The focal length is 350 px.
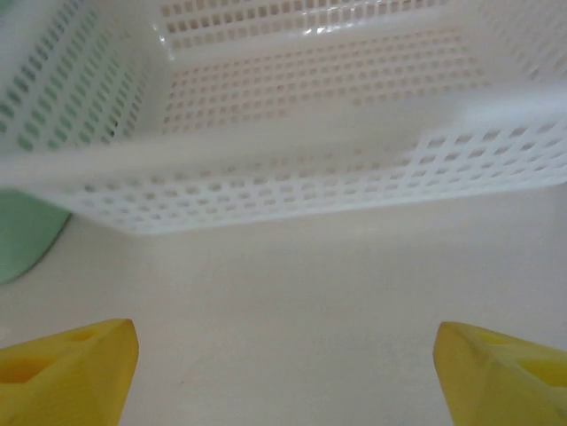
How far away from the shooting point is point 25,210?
20.8cm

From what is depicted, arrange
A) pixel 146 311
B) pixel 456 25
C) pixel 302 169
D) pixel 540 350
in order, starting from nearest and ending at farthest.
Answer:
pixel 540 350 < pixel 302 169 < pixel 146 311 < pixel 456 25

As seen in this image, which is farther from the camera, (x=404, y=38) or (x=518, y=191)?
(x=404, y=38)

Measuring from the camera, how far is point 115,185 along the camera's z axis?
0.455 feet

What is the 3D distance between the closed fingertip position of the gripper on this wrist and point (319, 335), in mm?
89

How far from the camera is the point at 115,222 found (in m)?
0.193

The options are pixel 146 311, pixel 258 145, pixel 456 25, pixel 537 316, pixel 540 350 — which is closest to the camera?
pixel 540 350

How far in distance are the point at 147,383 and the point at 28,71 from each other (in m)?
0.178

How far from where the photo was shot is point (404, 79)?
0.872ft

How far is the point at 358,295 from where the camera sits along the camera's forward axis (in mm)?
185

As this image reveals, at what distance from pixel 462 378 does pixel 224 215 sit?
0.463 feet

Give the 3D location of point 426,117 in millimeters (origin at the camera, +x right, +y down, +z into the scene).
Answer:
(46, -30, 111)

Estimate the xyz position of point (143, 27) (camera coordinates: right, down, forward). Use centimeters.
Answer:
(-11.8, -15.9, 29.6)

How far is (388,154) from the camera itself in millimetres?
136

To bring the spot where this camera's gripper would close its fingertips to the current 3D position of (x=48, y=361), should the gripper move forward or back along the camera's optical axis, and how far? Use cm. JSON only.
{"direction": "back", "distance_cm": 2.3}

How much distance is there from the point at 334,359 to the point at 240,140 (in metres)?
0.116

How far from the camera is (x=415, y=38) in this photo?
293 millimetres

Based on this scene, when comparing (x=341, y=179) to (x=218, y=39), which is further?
(x=218, y=39)

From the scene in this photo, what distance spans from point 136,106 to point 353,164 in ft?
0.655

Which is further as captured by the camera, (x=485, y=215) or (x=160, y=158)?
(x=485, y=215)

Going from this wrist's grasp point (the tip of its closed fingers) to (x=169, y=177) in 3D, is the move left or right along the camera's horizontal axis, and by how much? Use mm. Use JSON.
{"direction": "left", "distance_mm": 47}

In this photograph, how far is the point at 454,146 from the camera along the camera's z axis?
0.134 m

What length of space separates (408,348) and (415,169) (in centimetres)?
8.6

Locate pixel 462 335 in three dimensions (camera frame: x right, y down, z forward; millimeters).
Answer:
(43, 29, 82)

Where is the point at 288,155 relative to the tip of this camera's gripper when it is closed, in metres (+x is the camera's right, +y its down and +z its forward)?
(0.001, -0.053, 0.023)

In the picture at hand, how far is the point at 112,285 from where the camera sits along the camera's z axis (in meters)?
0.209

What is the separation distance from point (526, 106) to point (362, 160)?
5.5cm
